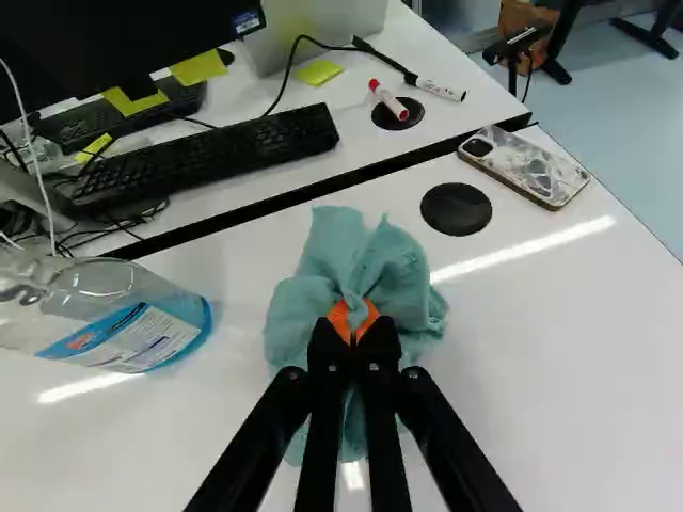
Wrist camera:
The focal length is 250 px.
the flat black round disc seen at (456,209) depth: 34 centimetres
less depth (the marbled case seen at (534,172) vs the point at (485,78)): the marbled case seen at (534,172)
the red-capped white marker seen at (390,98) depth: 43 centimetres
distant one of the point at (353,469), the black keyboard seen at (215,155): the black keyboard seen at (215,155)
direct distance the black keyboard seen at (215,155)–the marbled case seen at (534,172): 47 centimetres
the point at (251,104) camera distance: 51 centimetres
